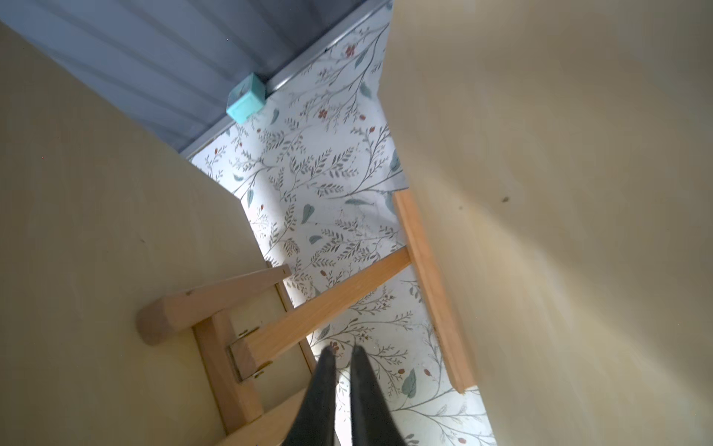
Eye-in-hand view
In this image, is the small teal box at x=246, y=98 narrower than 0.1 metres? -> Yes.
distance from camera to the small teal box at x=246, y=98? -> It's about 0.396 metres away.
